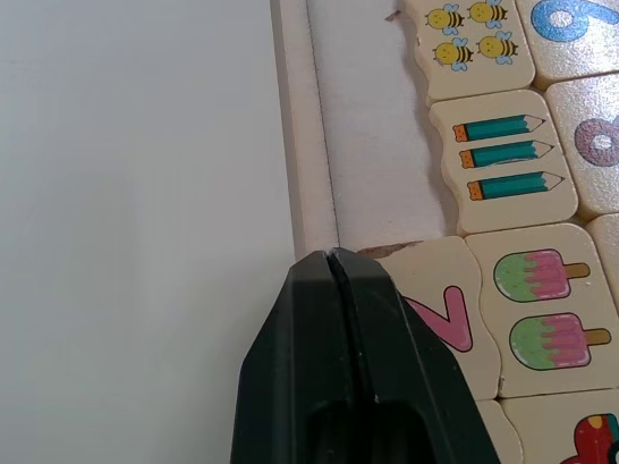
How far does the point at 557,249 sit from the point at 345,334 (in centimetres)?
6.1

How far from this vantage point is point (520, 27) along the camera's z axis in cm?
12.0

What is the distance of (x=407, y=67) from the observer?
12.1cm

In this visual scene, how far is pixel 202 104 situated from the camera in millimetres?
125

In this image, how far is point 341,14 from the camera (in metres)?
0.13

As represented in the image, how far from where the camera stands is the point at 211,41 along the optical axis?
0.13m

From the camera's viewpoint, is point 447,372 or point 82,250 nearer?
point 447,372

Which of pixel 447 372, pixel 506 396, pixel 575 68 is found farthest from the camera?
pixel 575 68

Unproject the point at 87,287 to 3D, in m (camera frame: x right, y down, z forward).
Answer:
(-0.057, 0.014, 0.112)

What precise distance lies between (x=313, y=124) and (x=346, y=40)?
0.094 feet

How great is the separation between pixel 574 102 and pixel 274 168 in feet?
0.25

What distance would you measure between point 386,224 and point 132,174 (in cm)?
7.0

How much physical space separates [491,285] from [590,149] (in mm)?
42

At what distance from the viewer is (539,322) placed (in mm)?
98

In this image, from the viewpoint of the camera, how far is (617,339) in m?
0.10

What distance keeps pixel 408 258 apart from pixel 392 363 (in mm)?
44

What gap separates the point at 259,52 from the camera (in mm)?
128

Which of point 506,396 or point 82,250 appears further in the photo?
point 82,250

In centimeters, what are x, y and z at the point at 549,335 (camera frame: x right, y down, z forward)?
(5.1, 2.2, 9.7)

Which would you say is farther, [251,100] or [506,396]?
[251,100]

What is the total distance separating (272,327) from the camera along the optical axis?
0.07 m

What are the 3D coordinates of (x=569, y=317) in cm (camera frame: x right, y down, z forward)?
(5.5, 1.8, 9.7)

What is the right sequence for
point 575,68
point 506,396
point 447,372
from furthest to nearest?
point 575,68 → point 506,396 → point 447,372
